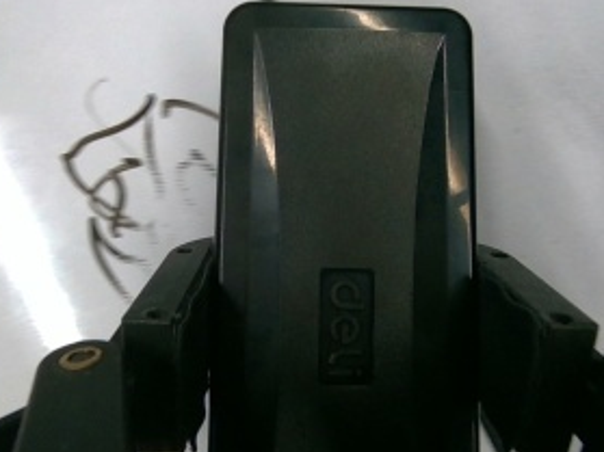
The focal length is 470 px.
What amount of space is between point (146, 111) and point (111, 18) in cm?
2.6

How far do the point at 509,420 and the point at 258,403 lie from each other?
0.124 feet

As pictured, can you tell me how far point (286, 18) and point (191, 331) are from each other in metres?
0.06

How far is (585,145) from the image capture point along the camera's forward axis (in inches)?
5.21

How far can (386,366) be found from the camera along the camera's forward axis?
75 mm

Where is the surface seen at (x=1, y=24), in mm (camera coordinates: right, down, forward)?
(-76, -51, 116)

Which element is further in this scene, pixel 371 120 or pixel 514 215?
pixel 514 215

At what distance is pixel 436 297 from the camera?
77 mm

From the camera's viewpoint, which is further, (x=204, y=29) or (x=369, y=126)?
(x=204, y=29)

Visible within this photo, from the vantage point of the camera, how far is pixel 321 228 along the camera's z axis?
7.8 cm

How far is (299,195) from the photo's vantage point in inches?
3.10

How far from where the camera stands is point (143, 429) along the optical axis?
0.207ft

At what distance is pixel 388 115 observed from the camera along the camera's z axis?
0.08 m

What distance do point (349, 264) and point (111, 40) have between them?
8.8 centimetres

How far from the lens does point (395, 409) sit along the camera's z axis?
7.4 cm

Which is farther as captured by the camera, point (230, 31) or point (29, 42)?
point (29, 42)

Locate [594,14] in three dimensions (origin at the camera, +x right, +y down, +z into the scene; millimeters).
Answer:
(83, -60, 137)

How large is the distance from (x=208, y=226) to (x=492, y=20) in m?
0.10

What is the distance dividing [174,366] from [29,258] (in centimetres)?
7.0

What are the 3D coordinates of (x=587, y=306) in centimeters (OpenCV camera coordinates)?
(7.6, 2.1, 12.7)

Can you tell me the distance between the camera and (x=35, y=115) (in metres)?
0.11
